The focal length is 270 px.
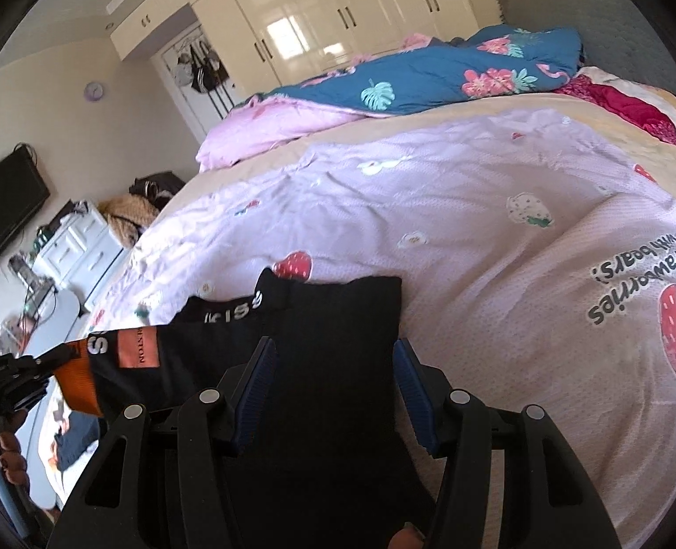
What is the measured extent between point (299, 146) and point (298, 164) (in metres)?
0.303

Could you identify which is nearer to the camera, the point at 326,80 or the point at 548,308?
the point at 548,308

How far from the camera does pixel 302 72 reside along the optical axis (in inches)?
76.34

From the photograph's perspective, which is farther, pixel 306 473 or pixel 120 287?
pixel 120 287

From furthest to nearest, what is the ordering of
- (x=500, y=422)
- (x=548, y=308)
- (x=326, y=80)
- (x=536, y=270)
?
(x=326, y=80) > (x=536, y=270) > (x=548, y=308) > (x=500, y=422)

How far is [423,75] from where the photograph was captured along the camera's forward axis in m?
0.635

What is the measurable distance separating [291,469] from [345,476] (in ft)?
0.130

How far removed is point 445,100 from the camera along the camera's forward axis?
67.2 cm

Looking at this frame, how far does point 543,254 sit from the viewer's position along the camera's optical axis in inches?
7.76

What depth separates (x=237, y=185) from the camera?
0.612m

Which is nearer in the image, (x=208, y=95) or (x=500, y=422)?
(x=500, y=422)

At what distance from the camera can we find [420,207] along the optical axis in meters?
0.325

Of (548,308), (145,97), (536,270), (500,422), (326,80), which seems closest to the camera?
(500,422)

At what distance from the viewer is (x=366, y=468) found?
0.444ft

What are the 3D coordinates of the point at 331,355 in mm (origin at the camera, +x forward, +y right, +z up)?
(209, -5, -64)

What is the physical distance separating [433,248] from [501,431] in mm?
225

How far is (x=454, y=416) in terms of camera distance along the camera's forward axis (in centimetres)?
6.8

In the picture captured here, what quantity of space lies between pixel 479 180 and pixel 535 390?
0.279 m

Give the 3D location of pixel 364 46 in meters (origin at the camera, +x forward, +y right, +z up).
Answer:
(1.750, 0.238, 2.021)

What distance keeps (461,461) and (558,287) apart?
0.205m

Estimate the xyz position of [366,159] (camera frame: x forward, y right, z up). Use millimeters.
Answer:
(470, 53, 214)

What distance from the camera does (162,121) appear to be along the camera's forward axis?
2223 mm

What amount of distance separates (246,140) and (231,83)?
231.3 cm
